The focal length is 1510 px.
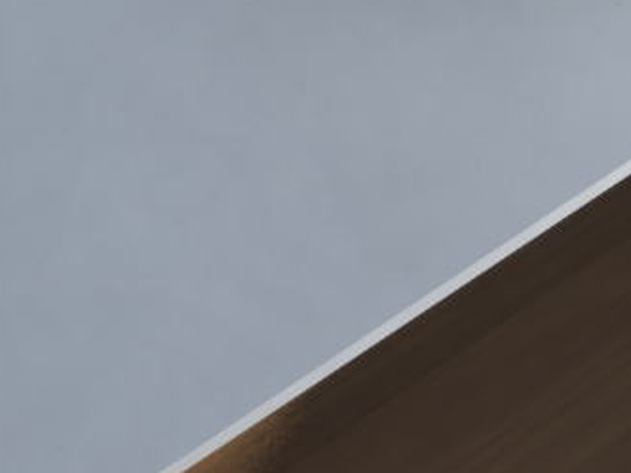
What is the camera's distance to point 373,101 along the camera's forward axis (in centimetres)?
36.1

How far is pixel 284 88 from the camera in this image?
364 millimetres

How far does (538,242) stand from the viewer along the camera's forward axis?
45.5 centimetres

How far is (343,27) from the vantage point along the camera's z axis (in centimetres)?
37.0

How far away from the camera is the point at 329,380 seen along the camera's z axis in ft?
1.441

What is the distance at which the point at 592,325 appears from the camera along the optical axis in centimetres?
49.7

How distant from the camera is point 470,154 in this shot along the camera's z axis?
35.3 cm

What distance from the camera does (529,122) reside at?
35.6 cm
